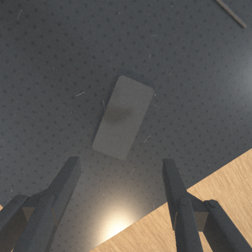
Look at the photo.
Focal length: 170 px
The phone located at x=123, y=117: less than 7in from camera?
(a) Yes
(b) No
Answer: (b)
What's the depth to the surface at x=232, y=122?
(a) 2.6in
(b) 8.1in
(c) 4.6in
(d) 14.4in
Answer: (d)
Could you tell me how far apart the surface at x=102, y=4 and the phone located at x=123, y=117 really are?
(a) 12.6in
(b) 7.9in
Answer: (b)
